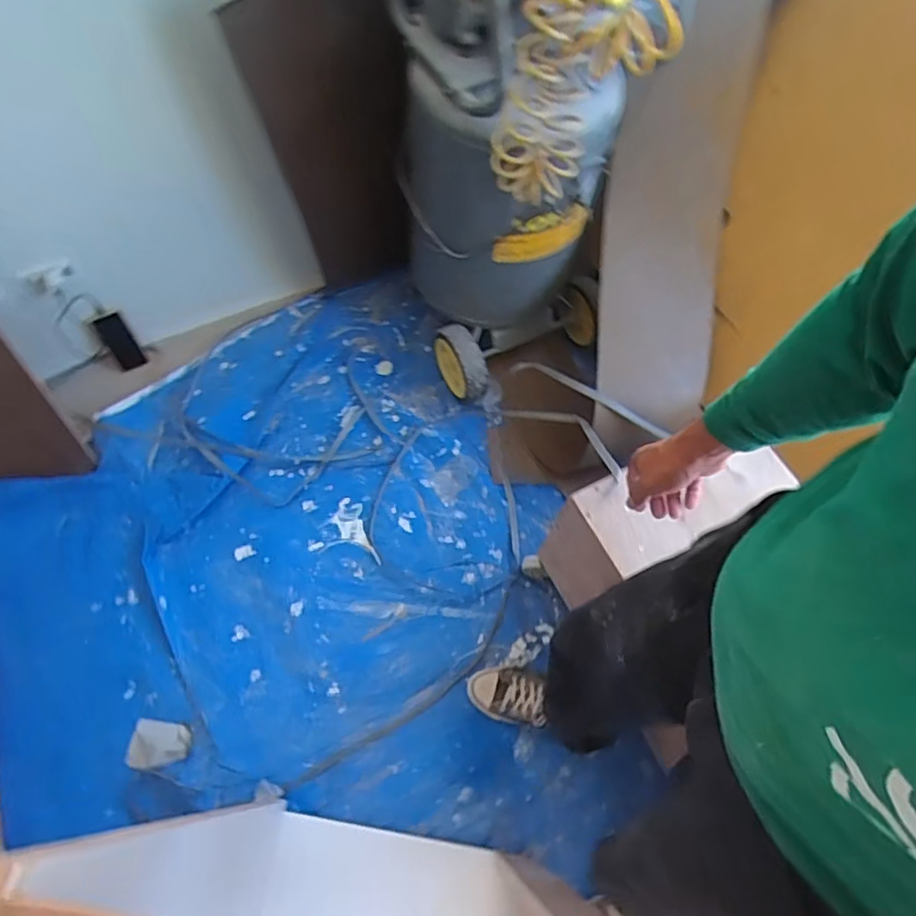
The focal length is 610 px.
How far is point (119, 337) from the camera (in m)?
1.519
